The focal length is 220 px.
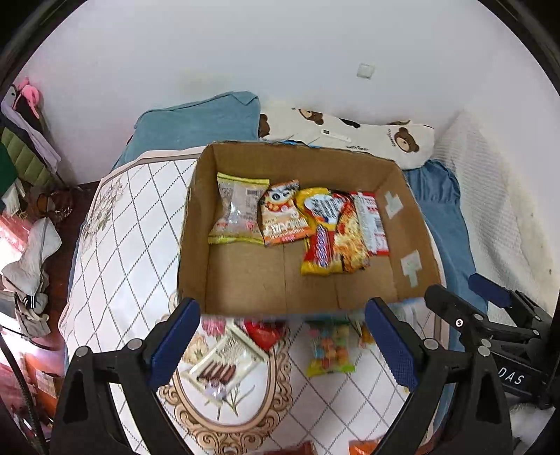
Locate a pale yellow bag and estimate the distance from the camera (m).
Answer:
(238, 214), 0.317 m

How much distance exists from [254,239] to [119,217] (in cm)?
28.6

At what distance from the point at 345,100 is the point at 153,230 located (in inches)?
45.05

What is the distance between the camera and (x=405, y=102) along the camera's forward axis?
0.93m

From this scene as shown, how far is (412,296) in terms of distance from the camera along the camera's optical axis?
0.983ft

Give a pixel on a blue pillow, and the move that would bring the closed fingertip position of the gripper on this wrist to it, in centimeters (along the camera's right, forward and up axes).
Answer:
(196, 123), offset (-44.0, 79.3, 62.2)

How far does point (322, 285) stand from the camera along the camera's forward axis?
333 millimetres

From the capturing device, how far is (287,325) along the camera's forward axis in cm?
31.6

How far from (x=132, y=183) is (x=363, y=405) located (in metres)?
0.63

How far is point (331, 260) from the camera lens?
12.65 inches

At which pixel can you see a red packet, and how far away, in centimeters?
(264, 333), 28.5 centimeters

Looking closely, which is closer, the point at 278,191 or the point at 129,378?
the point at 129,378

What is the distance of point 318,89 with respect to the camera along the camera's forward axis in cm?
93.2

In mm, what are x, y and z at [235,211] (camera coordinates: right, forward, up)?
(-72, 317, 40)

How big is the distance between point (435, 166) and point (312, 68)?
0.94m

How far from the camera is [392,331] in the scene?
7.9 cm

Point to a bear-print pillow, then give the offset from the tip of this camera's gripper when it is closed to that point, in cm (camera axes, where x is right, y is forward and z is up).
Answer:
(368, 137), offset (46.2, 87.6, 58.1)

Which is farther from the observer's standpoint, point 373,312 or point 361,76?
point 361,76

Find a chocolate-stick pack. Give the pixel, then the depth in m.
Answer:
[224, 364], 0.274 m

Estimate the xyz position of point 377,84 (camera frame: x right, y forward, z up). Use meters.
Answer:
(0.517, 0.863, 0.834)

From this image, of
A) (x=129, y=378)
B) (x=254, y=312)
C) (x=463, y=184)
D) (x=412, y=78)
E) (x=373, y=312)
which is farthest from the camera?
(x=463, y=184)

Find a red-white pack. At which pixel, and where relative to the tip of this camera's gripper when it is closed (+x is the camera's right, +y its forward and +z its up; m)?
(373, 221), offset (0.178, 0.264, 0.068)

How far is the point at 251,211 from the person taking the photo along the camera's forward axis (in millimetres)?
323
